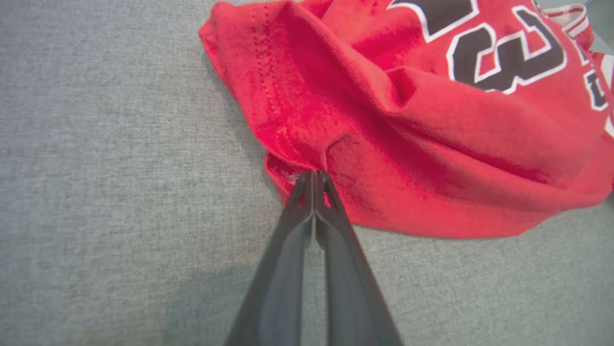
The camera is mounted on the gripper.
From the camera, the spot at pixel [419, 327] is more distant than the garment seen at [407, 120] by 2.2 cm.
In camera coordinates, the spot at pixel [121, 58] has a depth of 11.5 cm.
The distance between the lens and the spot at pixel [139, 164] is 10.0 cm.
The spot at pixel [129, 101] sits deeper in the scene than the spot at pixel [453, 89], by 2.0 cm.
The spot at pixel [175, 313] lies at roughly 8.8 cm from the camera.
Measured point to point, the garment seen at [407, 120] and the spot at pixel [175, 313] are 11.6 cm apart.
The spot at pixel [212, 131] lies at roughly 11.3 cm from the camera.
The distance separating the spot at pixel [129, 101] and the spot at pixel [121, 58] is roughly 2.7 cm.
